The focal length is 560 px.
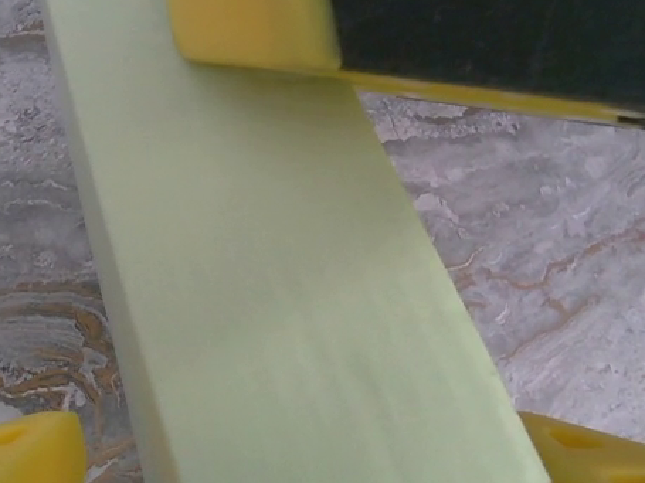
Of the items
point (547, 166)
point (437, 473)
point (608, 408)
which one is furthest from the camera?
point (547, 166)

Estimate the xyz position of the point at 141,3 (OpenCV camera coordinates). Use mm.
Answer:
(-27, -35, 80)

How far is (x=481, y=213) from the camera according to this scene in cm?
21.6

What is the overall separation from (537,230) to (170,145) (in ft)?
0.579

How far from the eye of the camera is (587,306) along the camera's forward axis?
20.8cm

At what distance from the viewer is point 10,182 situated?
185mm

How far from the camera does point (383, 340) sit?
2.72 inches

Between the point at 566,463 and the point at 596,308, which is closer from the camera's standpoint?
the point at 566,463

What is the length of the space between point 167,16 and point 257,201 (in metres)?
0.032

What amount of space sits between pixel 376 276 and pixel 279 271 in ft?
0.040

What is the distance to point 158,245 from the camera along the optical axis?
2.73 inches

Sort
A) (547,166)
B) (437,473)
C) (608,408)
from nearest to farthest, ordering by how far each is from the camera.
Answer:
(437,473), (608,408), (547,166)

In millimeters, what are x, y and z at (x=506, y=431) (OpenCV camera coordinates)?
(22, 23, 68)

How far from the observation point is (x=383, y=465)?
2.52 inches

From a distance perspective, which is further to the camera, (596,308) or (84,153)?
(596,308)

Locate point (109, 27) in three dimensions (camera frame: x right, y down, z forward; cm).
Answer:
(-3.1, -3.1, 7.9)

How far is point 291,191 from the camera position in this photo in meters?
0.073

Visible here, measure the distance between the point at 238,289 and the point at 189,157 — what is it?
19 millimetres

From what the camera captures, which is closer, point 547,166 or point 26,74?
point 26,74

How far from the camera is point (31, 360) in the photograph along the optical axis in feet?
0.535

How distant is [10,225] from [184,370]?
0.479 feet

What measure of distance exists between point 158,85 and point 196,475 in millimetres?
51

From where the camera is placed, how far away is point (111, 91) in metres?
0.076
